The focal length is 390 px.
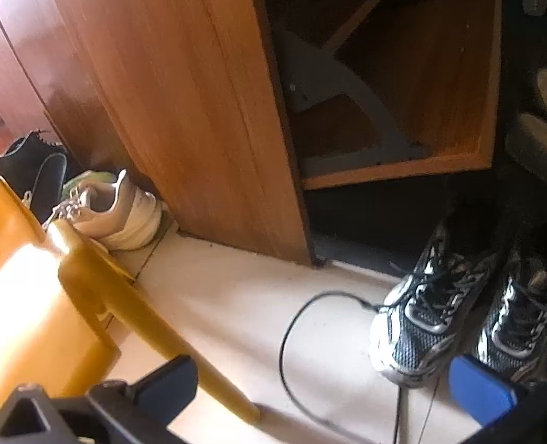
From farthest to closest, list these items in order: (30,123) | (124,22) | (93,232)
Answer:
1. (30,123)
2. (93,232)
3. (124,22)

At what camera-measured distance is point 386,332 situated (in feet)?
1.31

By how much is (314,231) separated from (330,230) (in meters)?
0.02

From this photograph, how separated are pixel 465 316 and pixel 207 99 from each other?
0.34 m

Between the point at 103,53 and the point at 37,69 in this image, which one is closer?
the point at 103,53

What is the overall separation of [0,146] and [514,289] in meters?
1.41

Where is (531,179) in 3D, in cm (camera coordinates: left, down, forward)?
(-41.2, -8.0, 53.3)

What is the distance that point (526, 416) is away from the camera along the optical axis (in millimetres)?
65

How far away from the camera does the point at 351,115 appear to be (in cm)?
37.0

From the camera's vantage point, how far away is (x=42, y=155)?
2.109 feet

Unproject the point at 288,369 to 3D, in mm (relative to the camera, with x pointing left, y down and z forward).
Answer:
(-15, 173, 440)

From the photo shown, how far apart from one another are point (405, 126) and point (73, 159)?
615mm

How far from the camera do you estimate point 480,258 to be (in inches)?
14.65

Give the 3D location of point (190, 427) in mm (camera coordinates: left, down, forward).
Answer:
(108, 243, 419)

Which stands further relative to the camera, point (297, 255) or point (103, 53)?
point (297, 255)

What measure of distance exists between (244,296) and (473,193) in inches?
14.58

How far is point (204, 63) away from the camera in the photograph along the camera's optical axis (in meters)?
0.32

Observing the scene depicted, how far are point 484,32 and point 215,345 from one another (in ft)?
1.83

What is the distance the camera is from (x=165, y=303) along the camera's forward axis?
53.4 centimetres

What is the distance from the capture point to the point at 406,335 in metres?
0.38

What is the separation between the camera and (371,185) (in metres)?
0.59

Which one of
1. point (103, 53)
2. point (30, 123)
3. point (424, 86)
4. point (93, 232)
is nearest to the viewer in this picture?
point (103, 53)
